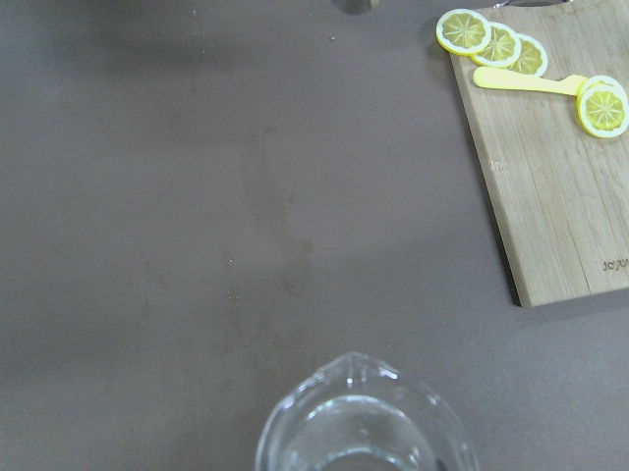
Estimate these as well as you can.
How far off is point (309, 106) from whoever took this picture?
A. 72.7 centimetres
B. 47.8 centimetres
C. 31.5 centimetres
D. 110.5 centimetres
=> B. 47.8 centimetres
Could you estimate how far point (493, 61) is from the camera?
A. 29.5 centimetres
B. 48.1 centimetres
=> B. 48.1 centimetres
Judging from the image, how far is point (578, 370) from point (60, 59)?
A. 97.0 centimetres
B. 60.2 centimetres
=> B. 60.2 centimetres
Tell me the distance from the camera to point (530, 117).
A. 98.7 centimetres
B. 47.8 centimetres
=> B. 47.8 centimetres
What's the depth of point (284, 289) in this frame?
A. 42.9 centimetres
B. 27.8 centimetres
=> A. 42.9 centimetres
Point (135, 440) is it farther from camera than point (60, 59)?
A. No
B. Yes
=> A. No
Give me the direct distance from point (309, 106) to point (530, 117).
A. 15.6 centimetres
B. 10.5 centimetres
C. 7.0 centimetres
D. 23.3 centimetres
=> D. 23.3 centimetres
What is the depth value of point (578, 370)?
A. 43.6 centimetres
B. 4.4 centimetres
C. 9.4 centimetres
D. 20.3 centimetres
=> A. 43.6 centimetres
